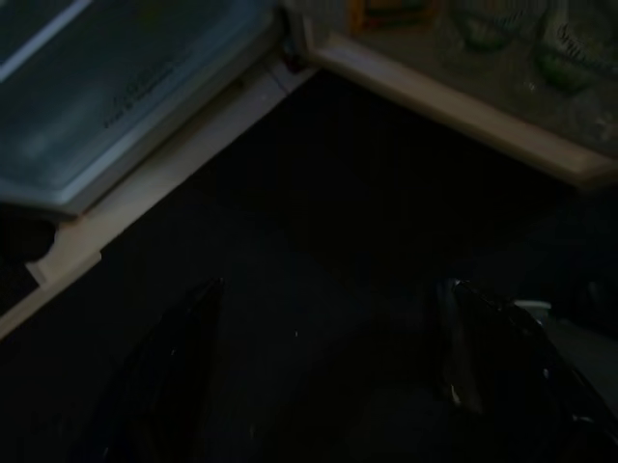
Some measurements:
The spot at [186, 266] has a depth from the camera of 23.7 inches.
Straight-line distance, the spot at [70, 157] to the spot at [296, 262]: 13.8 inches.
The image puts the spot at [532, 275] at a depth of 22.6 inches.
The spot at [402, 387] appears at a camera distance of 22.1 inches.
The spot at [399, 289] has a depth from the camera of 22.7 inches.
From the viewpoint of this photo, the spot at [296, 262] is 23.2 inches away.
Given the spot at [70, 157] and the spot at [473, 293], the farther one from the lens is the spot at [70, 157].
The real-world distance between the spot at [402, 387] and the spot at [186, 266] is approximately 14.4 inches.
